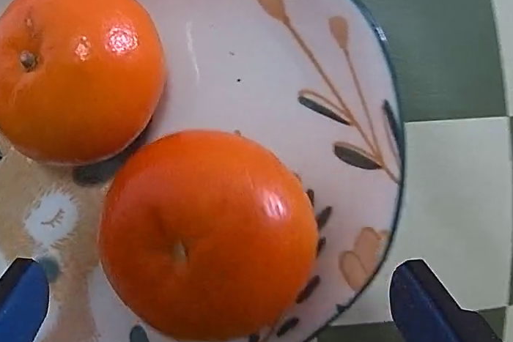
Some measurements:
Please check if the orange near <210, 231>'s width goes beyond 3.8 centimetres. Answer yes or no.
yes
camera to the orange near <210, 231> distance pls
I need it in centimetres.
10.8 centimetres
